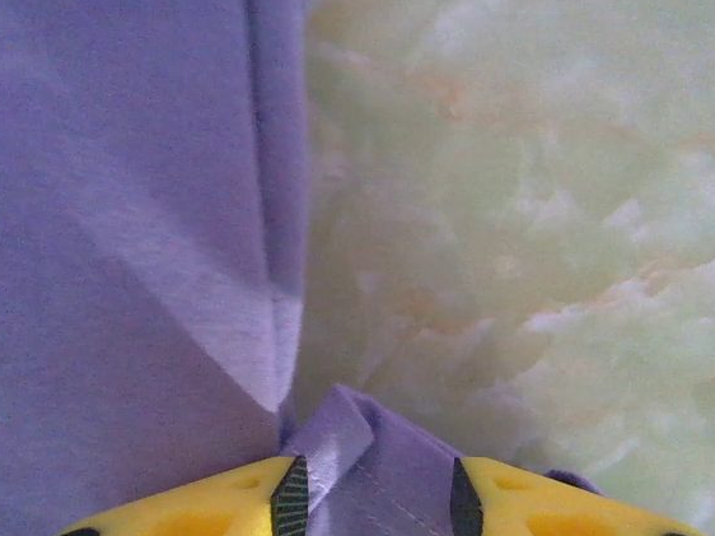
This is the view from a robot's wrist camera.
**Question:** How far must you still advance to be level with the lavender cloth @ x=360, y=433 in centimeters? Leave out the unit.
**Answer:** 0.8

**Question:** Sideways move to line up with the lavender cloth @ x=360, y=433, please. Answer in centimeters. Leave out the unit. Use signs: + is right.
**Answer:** -0.4

